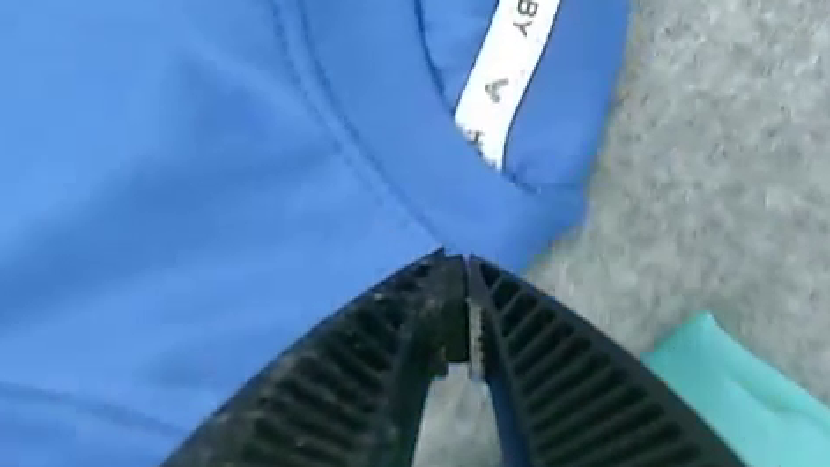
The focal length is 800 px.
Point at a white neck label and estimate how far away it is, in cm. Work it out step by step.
Position in the image: (511, 34)
Edges: (484, 35), (542, 50)
Apparent size = √((542 - 484)² + (50 - 35)²) = 60 px
Real size ≈ 1.2 cm
Depth = focal length · real size / apparent size = 800 · 1.2 / 60 = 16.0 cm
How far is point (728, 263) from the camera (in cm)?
18.4
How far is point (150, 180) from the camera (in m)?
0.15
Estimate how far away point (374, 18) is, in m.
0.15
